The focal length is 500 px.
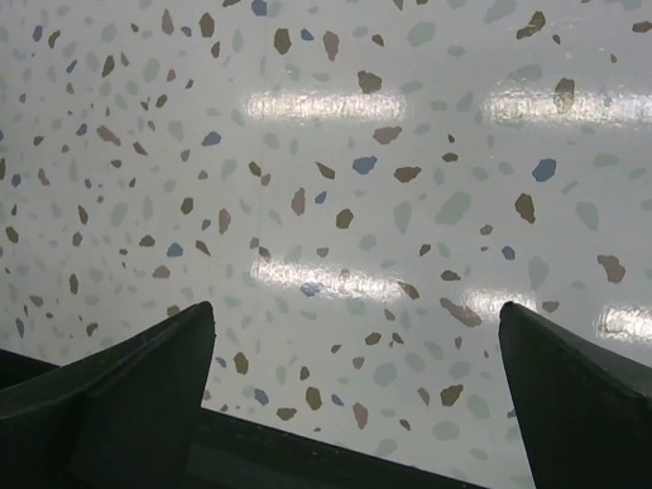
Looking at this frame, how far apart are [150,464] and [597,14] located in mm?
317

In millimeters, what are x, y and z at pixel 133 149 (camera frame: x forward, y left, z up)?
(449, 169, 83)

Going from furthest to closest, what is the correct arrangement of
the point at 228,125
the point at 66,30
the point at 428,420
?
the point at 66,30 > the point at 228,125 > the point at 428,420

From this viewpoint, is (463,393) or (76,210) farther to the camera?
(76,210)

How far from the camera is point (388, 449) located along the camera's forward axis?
0.37 metres

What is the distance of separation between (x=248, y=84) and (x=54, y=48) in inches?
8.62

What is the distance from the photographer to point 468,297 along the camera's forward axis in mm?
331

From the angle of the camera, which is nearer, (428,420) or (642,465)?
(642,465)

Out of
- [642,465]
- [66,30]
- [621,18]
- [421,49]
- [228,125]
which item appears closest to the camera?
[642,465]

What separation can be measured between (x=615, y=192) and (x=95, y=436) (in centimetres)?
29.8

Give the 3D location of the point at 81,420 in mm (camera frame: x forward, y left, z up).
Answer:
(80, 38, -28)

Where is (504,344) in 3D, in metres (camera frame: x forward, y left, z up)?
(0.140, -0.052, -0.029)

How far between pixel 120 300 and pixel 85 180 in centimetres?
11.7

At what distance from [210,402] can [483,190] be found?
0.29 meters

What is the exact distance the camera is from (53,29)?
0.47 m

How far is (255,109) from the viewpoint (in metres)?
0.39

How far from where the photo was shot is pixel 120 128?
45.3 centimetres

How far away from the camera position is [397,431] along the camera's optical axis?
1.197ft

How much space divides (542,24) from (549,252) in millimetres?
139

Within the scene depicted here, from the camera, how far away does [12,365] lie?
55.4 centimetres

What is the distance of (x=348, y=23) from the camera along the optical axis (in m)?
0.35

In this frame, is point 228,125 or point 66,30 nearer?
point 228,125

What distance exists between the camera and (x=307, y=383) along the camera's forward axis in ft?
1.30
